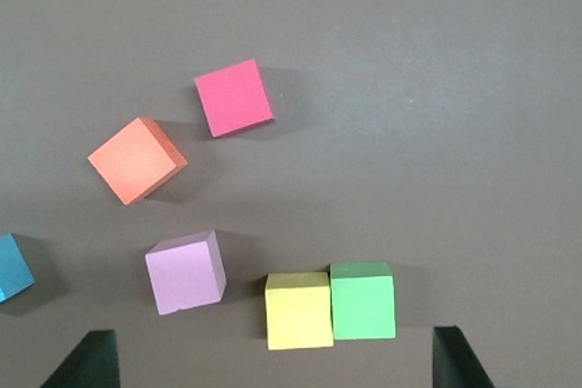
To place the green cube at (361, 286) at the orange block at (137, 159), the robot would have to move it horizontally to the left in the image.
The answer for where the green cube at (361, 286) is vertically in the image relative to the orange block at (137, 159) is down.
